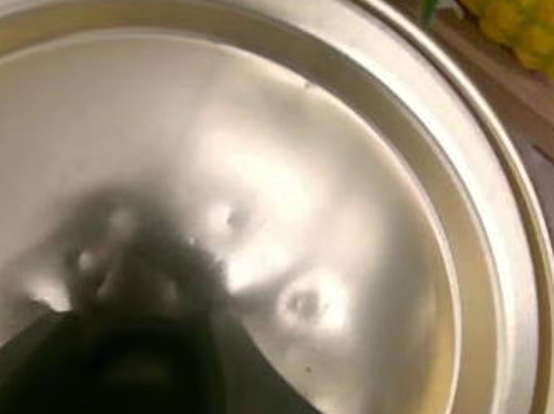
What is the depth separation between pixel (42, 281) and pixel (486, 45), the farther of the two? Answer in centimetres. No need to be exact. Format: JSON
=> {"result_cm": 5}
Camera distance of pixel (341, 95)? Answer in centimetres. No need to be exact. Format: JSON
=> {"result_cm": 13}
How much distance separates the camera from pixel (498, 178)? Answer in centimetres. No need to be exact. Format: JSON
=> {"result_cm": 13}
